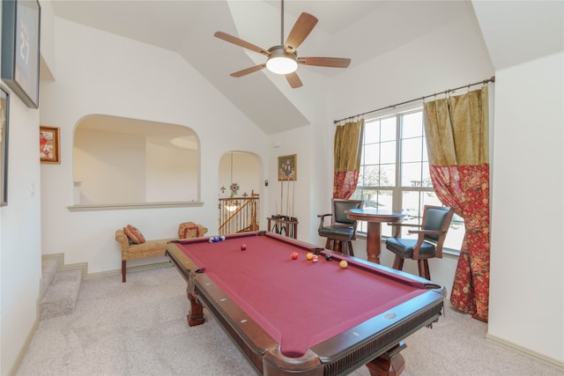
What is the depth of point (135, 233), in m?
3.643
